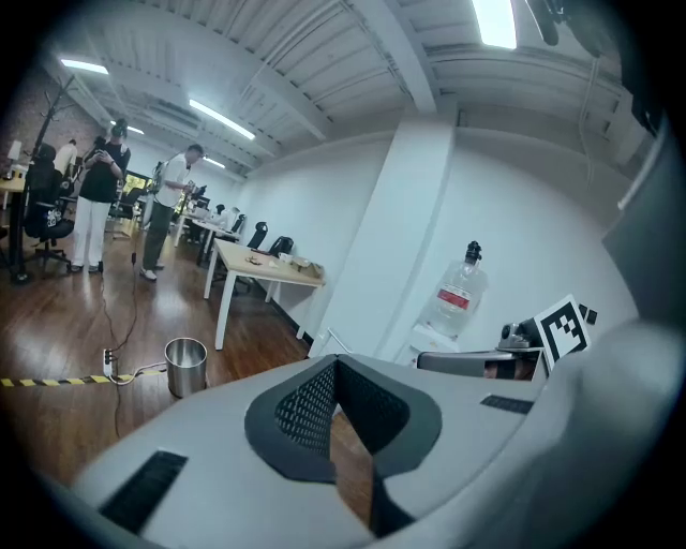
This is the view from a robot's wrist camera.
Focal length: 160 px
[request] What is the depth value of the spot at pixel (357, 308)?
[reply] about 1.206 metres
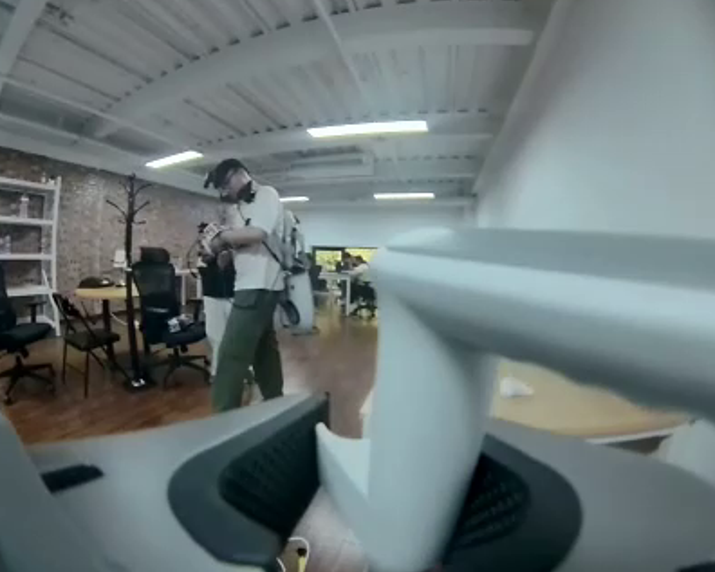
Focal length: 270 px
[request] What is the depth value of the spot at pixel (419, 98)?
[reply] about 2.734 metres
